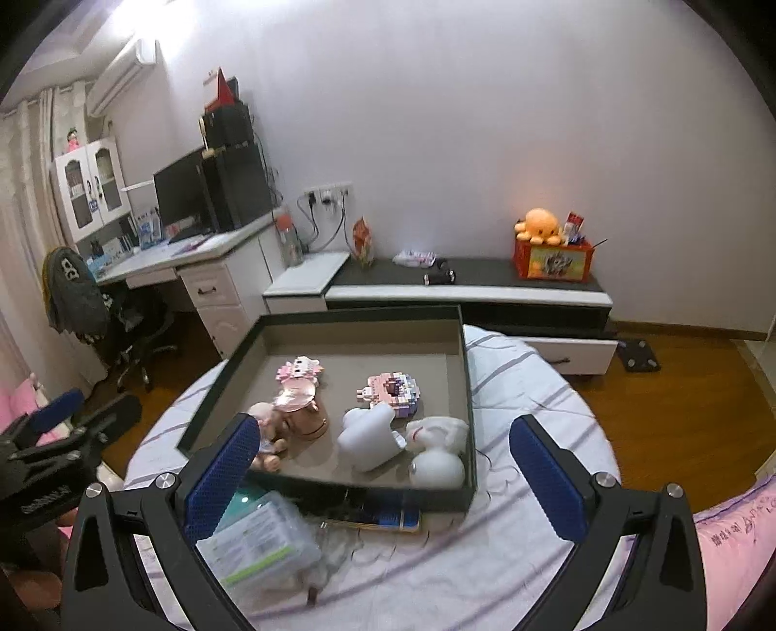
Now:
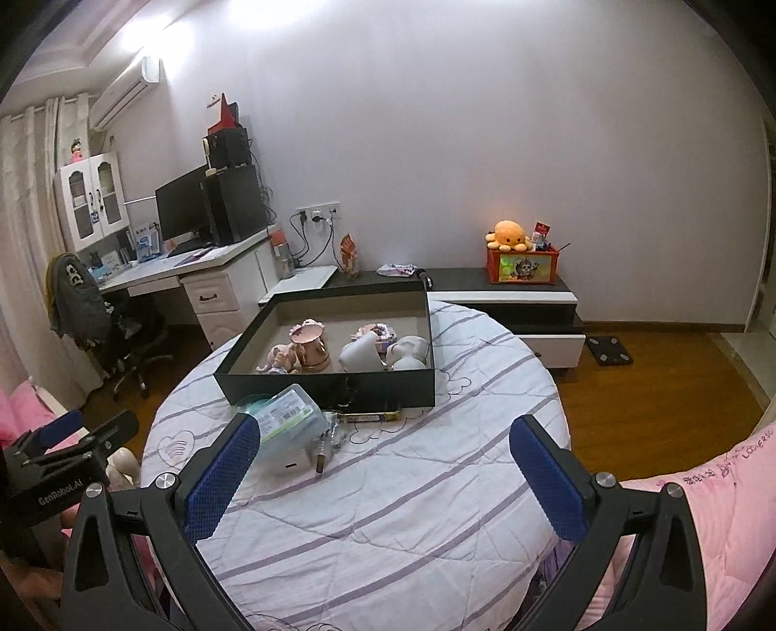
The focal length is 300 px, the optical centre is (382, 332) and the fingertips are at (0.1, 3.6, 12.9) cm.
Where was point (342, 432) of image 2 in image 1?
[341, 547]
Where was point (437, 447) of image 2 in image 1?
[466, 578]
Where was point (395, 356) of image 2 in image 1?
[418, 444]
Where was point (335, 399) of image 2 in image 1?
[331, 511]
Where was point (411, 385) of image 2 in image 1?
[438, 497]
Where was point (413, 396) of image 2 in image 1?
[440, 504]
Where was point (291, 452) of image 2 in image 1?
[272, 581]
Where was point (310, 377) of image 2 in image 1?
[297, 483]
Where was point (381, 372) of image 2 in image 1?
[397, 487]
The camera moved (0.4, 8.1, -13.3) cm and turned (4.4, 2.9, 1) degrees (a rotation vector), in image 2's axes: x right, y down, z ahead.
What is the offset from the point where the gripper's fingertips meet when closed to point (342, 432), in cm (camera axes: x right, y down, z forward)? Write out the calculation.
Match in image 1: (341, 547)
Lens distortion: too large to triangulate
Estimated depth: about 31.7 cm
Right of the camera: about -4.5 cm
Down from the camera: about 11.0 cm
Offset = (right, down, depth) - fingertips = (-4.5, 11.0, 31.7) - (0.1, 3.6, 12.9) = (-4.6, 7.4, 18.8) cm
Between the fingers? no
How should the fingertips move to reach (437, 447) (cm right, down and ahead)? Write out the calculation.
Match in image 1: (466, 578)
Lens distortion: too large to triangulate
Estimated depth: about 28.5 cm
Right of the camera: about 5.5 cm
Down from the camera: about 11.6 cm
Offset = (right, down, depth) - fingertips = (5.5, 11.6, 28.5) - (0.1, 3.6, 12.9) = (5.4, 8.0, 15.6) cm
Between the fingers? no
